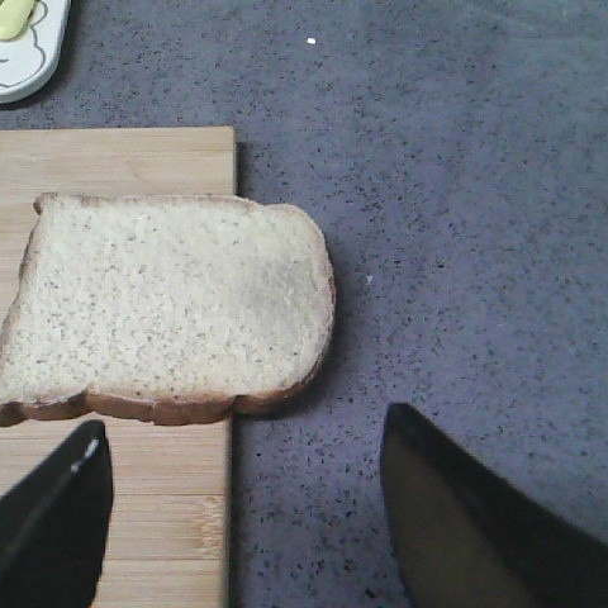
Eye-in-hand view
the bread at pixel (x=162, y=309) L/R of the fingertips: left
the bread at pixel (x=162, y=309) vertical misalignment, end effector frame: down by 3.0 centimeters
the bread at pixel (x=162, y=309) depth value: 26.4 centimeters
